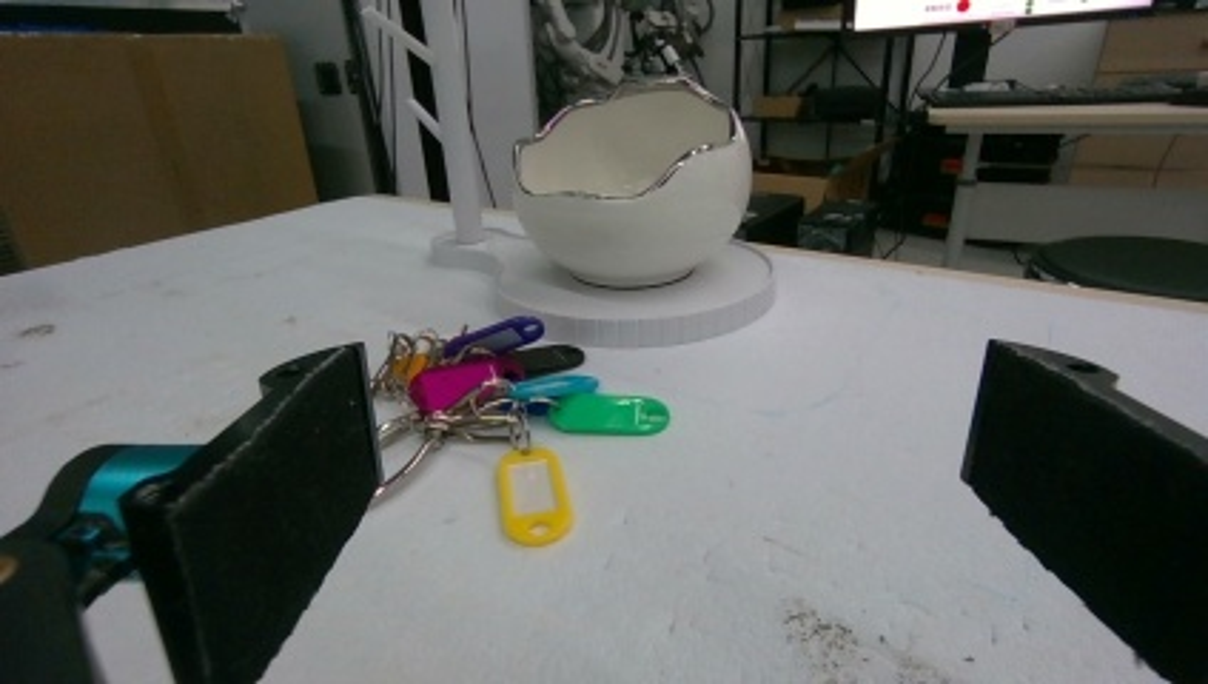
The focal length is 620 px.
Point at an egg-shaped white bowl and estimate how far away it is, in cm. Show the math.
Position in the image: (631, 198)
Opposite edges: (527, 232), (746, 142)
Size in pixels = sqrt((746 - 527)**2 + (232 - 142)**2) = 237 px
Real size ~ 12.2 cm
Depth = focal length * real size / size in pixels = 620 * 12.2 / 237 = 31.9 cm
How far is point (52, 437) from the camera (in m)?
0.262
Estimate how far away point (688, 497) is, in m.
0.203
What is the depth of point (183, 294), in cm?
43.4
